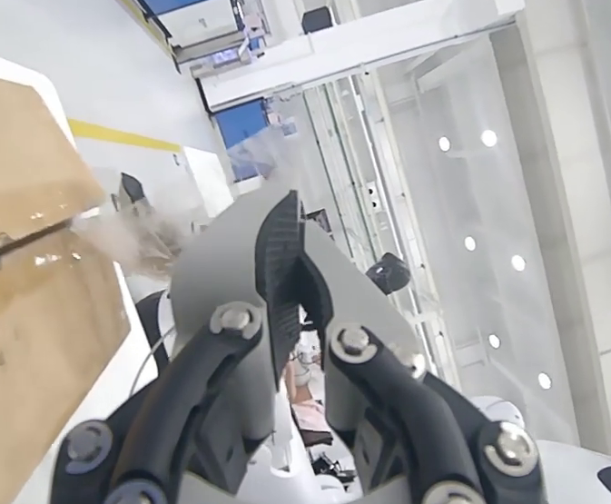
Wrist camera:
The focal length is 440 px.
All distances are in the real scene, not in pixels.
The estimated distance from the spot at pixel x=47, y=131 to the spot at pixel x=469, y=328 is 9.95 meters.
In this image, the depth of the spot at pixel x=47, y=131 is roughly 0.34 meters.
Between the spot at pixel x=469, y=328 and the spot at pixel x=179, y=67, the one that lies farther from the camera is the spot at pixel x=469, y=328.
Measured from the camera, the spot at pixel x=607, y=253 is 7.30 meters away.
